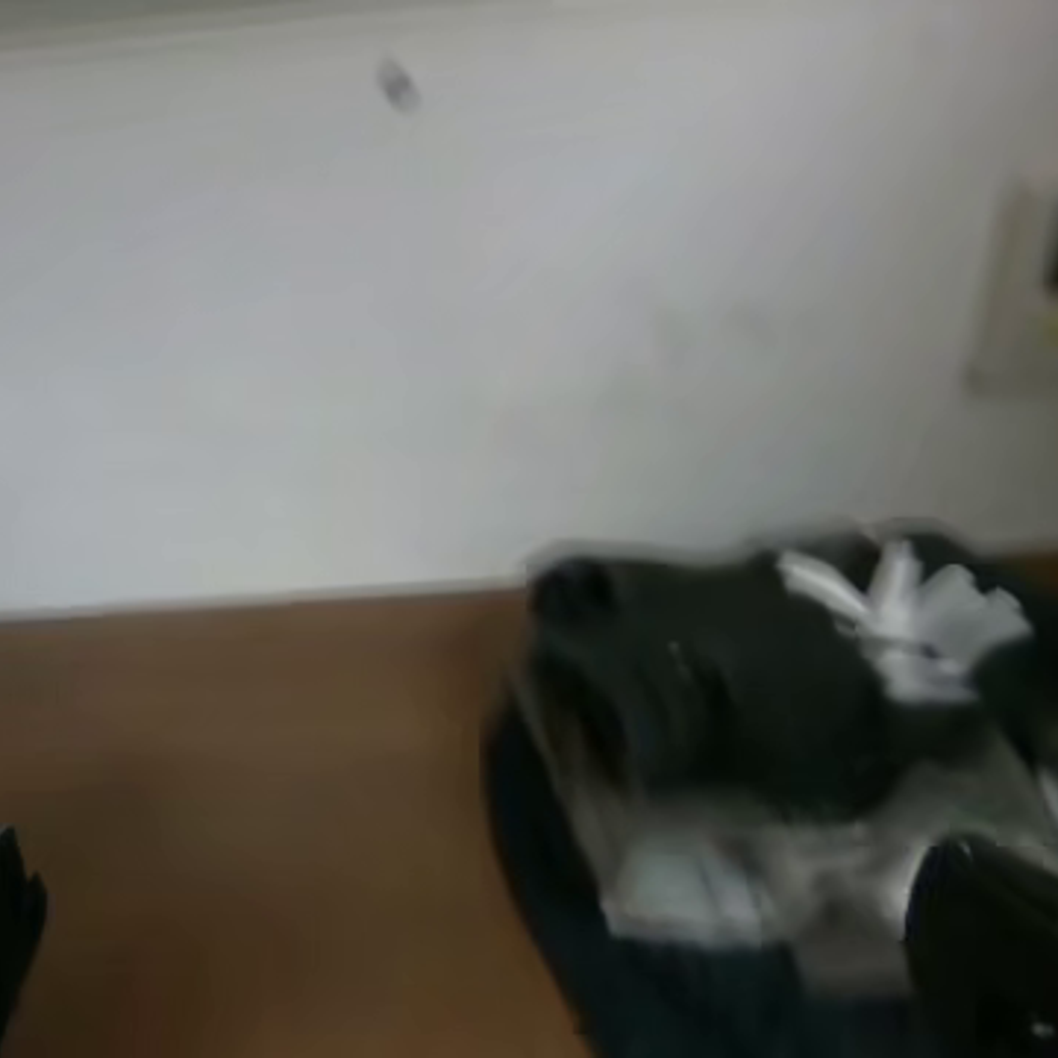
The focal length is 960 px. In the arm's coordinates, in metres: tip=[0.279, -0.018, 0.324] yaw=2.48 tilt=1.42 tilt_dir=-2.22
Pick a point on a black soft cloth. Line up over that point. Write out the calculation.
Black soft cloth: at (665, 1000)
Where the gripper would land: below the image
Error right in the image ≈ 0.059 m
Error up in the image ≈ 0.168 m
Image right, in the arm's axes = (cos(yaw), sin(yaw)) = (cos(2.48), sin(2.48)) = (-0.789, 0.614)
Image up, in the arm's axes = (-sin(yaw), cos(yaw)) = (-0.614, -0.789)
Move = error right · image right + error up · image up = 0.059 · (-0.789, 0.614) + 0.168 · (-0.614, -0.789) = (-0.150, -0.096) m
Goal = tip + move = (0.279, -0.018) + (-0.150, -0.096) = (0.129, -0.114) m
Length of the move = √((-0.150)² + (-0.096)²) = 0.178 m
Already lined up (within 0.02 m)? 0.178 ≥ 0.02, so no
